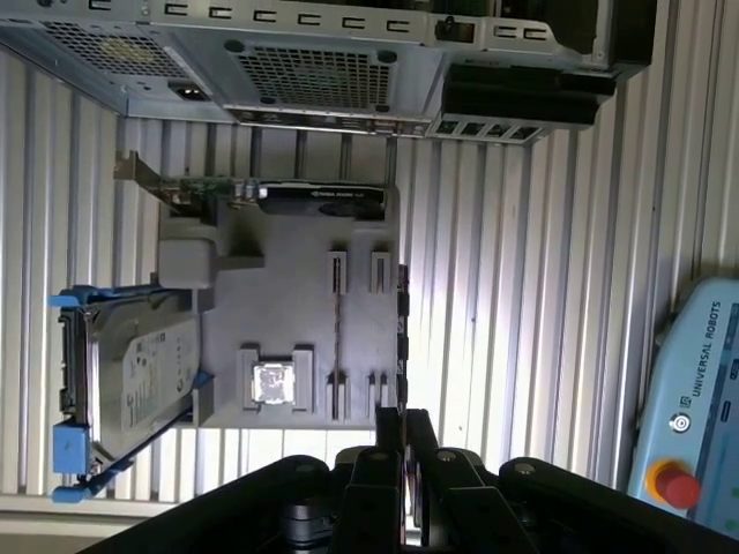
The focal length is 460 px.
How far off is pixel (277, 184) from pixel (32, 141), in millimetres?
244 millimetres
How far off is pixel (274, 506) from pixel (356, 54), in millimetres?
222 millimetres
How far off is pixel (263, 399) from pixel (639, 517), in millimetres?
339 millimetres
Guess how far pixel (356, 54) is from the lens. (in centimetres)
24 centimetres
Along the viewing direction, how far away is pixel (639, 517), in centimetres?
9 centimetres
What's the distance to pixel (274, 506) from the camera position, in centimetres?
10 centimetres
